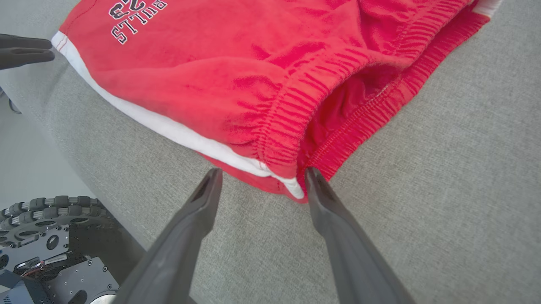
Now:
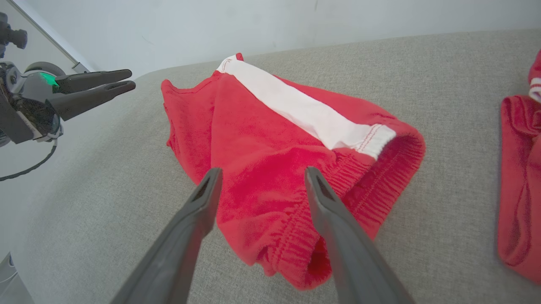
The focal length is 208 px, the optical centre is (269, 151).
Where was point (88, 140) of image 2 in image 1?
out of view
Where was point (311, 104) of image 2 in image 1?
out of view
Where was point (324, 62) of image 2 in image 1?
out of view
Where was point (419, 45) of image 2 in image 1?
out of view
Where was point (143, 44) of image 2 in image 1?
out of view
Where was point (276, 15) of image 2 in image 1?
out of view
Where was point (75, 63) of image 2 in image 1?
out of view
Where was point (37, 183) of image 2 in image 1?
out of view
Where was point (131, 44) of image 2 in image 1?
out of view
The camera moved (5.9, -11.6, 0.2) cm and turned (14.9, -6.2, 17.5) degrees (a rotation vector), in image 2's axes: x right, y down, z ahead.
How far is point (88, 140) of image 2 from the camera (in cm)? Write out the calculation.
In image 1: out of view, so can't triangulate
Estimated depth ~ 38.3 cm
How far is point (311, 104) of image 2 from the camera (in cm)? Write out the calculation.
In image 1: out of view, so can't triangulate
Estimated depth ~ 19.5 cm
